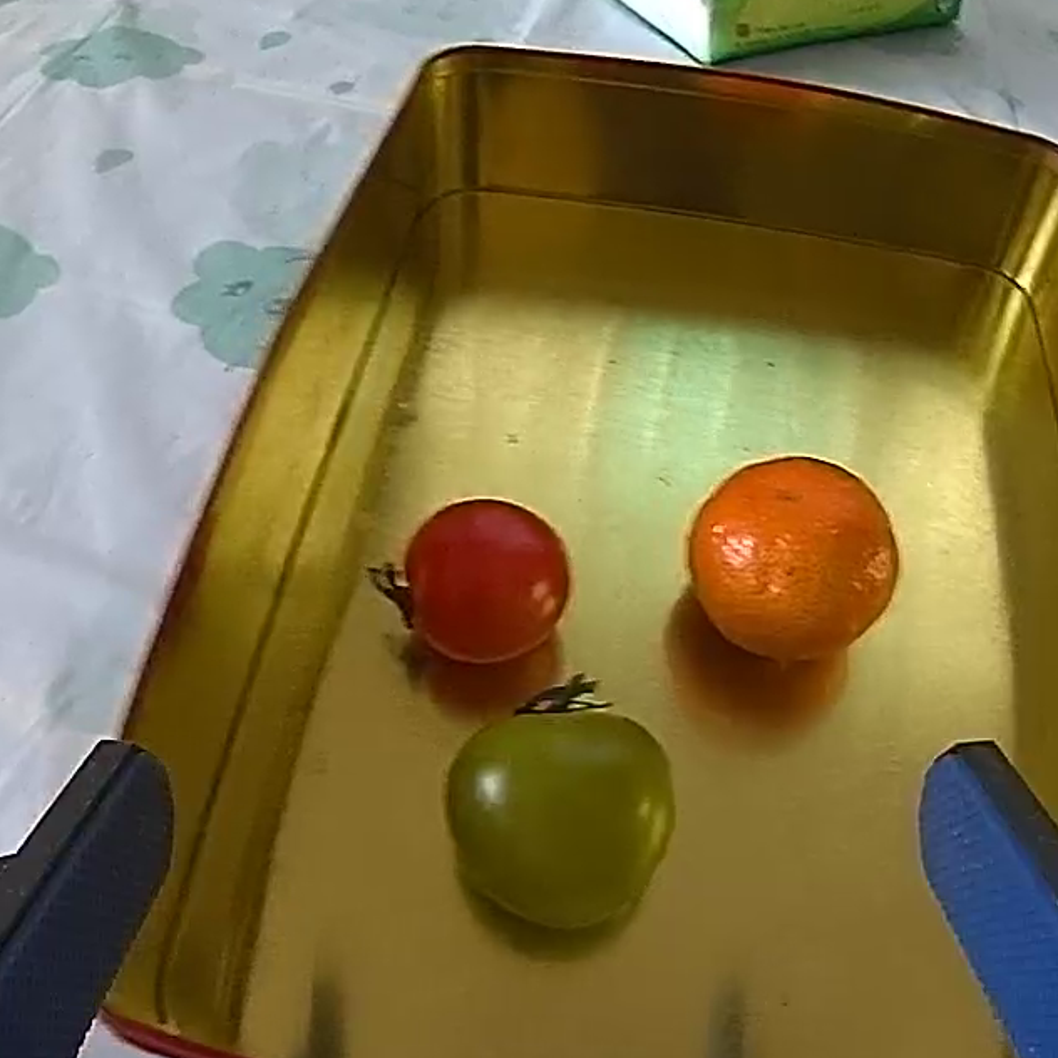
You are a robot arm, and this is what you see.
In this picture, how far from the camera is the red tomato at (482,590)? -> 0.183 m from the camera.
What's the tangerine at (789,551)'s width? -> Close to 0.039 m.
How much is the width of the red tomato at (482,590)? -> roughly 0.031 m
